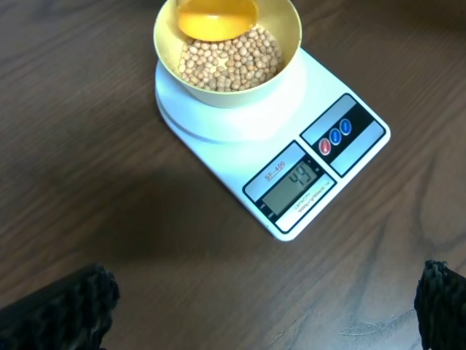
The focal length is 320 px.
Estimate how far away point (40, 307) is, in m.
0.065
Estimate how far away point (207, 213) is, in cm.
29.3
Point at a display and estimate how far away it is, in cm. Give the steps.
Location: (301, 176)
Opposite edges: (269, 208), (310, 168)
Apparent size = √((310 − 269)² + (208 − 168)²) = 57 px
Physical size ≈ 5.1 cm
Distance from the camera = focal length × physical size / apparent size = 320 × 5.1 / 57 = 28.6 cm
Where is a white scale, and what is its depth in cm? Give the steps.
Location: (285, 147)
Opposite edges: (209, 168), (316, 61)
Apparent size = √((316 − 209)² + (168 − 61)²) = 151 px
Physical size ≈ 14.9 cm
Distance from the camera = focal length × physical size / apparent size = 320 × 14.9 / 151 = 31.6 cm
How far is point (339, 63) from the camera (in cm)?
35.1
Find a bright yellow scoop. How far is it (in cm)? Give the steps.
Location: (217, 12)
Opposite edges: (178, 16), (257, 16)
Apparent size = 257 − 178 = 79 px
Physical size ≈ 6.5 cm
Distance from the camera = focal length × physical size / apparent size = 320 × 6.5 / 79 = 26.3 cm
